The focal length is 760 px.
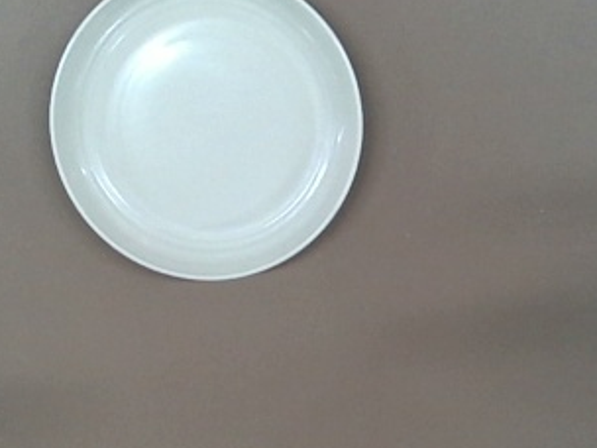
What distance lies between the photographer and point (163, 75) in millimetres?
498

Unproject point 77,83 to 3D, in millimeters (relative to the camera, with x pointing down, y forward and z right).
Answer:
(-89, 486, -141)

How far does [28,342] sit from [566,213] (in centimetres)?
39.2

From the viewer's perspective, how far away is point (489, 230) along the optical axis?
53.1 cm

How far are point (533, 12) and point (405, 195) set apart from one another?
14.1cm

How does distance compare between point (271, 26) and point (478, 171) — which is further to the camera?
point (478, 171)

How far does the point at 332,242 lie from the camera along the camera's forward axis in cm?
52.9

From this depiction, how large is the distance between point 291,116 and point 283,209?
61 millimetres

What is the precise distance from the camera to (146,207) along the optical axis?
0.514 metres

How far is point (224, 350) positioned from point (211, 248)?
0.263 feet

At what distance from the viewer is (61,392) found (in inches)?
21.62

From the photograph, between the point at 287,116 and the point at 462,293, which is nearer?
the point at 287,116

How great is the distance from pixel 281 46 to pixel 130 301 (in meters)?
0.205

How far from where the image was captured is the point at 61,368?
21.46 inches

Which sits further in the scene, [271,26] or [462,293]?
[462,293]

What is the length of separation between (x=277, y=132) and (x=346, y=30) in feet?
0.258

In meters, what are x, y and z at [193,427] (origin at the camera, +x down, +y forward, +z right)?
(0.152, 0.558, -0.079)

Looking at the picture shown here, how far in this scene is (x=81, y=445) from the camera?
559mm

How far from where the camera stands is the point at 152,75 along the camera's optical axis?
49.8cm

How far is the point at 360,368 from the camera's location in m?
0.550

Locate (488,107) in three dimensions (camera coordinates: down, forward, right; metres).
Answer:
(-0.077, 0.512, 0.125)
